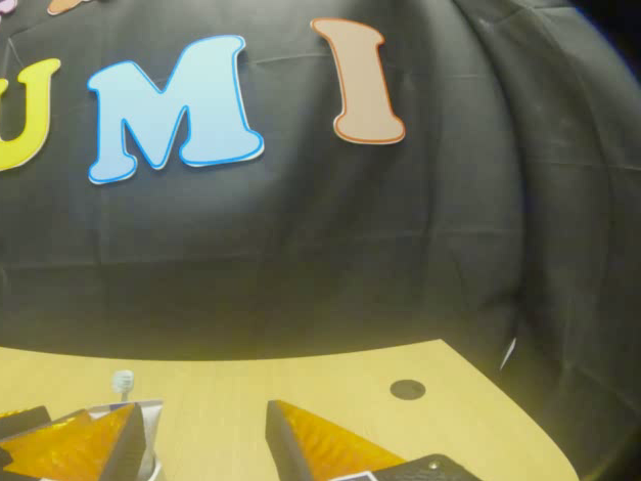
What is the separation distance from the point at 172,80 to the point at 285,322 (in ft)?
1.924

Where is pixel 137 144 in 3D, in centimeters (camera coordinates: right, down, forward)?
(-33.0, -21.7, 52.6)

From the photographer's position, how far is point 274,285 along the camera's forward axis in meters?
0.601

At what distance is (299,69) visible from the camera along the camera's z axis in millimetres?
567

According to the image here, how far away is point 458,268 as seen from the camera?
0.672m

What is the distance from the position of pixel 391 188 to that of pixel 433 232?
0.137 meters

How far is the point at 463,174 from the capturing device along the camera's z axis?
0.647 meters

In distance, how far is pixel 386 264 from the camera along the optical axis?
64.6 cm

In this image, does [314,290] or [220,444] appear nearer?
[220,444]

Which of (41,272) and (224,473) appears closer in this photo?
(224,473)

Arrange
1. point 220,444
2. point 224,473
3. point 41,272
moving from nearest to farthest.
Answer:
point 224,473
point 220,444
point 41,272

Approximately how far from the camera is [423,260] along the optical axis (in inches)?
26.05

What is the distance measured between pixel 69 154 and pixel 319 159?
50.4 cm

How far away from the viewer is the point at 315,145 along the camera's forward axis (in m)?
0.589

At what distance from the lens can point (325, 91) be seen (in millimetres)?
580

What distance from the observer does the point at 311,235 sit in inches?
23.89

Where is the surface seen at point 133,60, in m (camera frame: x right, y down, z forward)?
(-0.340, -0.445, 0.506)

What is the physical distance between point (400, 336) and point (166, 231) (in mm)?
541

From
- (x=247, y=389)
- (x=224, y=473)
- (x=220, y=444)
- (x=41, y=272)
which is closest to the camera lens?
(x=224, y=473)

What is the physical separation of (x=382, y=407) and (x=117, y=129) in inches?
27.74

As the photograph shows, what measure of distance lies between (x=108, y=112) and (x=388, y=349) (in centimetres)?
74.1

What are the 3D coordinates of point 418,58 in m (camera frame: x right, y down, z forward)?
(0.270, -0.451, 0.612)

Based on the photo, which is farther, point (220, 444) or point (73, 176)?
point (73, 176)
